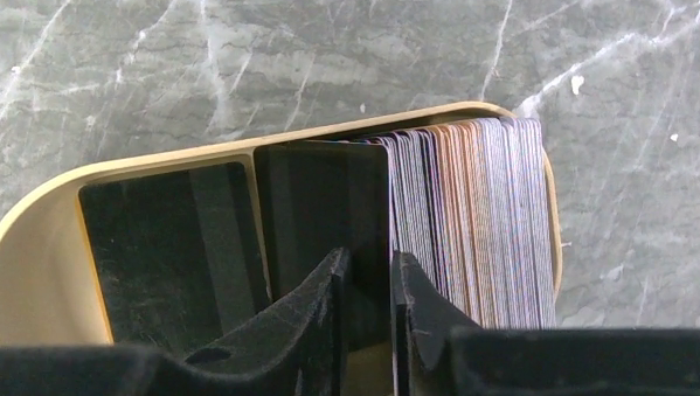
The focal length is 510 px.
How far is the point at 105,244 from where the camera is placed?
0.17 metres

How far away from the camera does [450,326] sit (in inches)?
3.41

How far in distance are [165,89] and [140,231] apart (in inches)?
2.07

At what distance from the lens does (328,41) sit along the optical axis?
20.7cm

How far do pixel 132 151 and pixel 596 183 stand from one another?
0.719 ft

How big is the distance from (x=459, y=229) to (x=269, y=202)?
6.8 centimetres

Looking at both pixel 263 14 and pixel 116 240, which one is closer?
pixel 116 240

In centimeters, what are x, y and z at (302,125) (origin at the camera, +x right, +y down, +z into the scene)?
(-1.9, -2.9, 20.7)

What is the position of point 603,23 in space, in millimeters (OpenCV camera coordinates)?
(131, -90, 251)

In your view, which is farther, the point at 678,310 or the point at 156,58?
the point at 678,310

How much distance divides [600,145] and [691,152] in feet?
0.23

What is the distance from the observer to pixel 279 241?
183 millimetres

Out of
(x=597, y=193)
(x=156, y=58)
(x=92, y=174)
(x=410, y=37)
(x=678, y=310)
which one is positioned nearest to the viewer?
(x=92, y=174)

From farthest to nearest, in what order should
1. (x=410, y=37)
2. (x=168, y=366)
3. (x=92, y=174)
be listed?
(x=410, y=37)
(x=92, y=174)
(x=168, y=366)

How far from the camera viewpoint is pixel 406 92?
0.22m

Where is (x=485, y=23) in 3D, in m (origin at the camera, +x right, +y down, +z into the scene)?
(0.063, -0.080, 0.230)

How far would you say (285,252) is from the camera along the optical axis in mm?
182

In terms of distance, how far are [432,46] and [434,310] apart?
0.514 feet

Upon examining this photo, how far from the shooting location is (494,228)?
0.568 ft

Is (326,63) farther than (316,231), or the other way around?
(326,63)

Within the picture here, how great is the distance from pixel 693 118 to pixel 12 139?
0.33 meters

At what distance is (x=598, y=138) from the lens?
255mm

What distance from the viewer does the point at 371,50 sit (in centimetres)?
21.4
